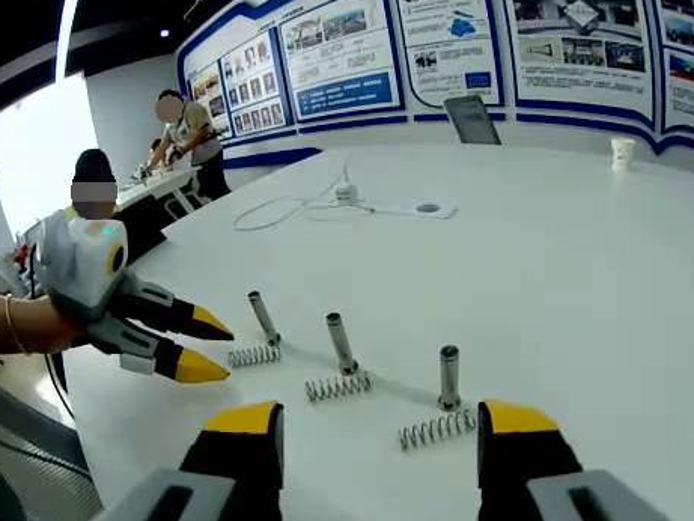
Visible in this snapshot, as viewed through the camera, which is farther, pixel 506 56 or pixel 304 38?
pixel 304 38

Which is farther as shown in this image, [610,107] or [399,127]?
[399,127]

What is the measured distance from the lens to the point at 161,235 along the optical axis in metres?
0.69

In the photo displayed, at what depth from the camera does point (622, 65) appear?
3.480 feet

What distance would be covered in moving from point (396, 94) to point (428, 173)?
5.933ft

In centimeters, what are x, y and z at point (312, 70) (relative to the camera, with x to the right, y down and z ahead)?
(-35.5, -171.0, 247.9)

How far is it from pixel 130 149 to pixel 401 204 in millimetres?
4732

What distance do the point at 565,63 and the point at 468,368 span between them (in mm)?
2088

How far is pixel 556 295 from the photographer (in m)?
0.27

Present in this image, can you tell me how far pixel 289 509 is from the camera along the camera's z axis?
154 mm

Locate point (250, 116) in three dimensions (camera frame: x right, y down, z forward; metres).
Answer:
(-1.146, -1.637, 3.267)

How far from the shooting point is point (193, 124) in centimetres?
221.7

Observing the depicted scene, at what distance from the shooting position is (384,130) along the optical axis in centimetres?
241.1

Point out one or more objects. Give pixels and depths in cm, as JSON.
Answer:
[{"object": "spring", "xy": [437, 431], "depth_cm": 18.4}, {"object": "pin", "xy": [446, 378], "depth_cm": 18.7}]

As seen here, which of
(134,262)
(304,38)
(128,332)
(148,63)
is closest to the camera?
(128,332)

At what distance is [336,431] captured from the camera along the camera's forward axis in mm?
206

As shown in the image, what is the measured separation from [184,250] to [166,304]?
381 mm

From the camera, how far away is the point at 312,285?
0.39 metres
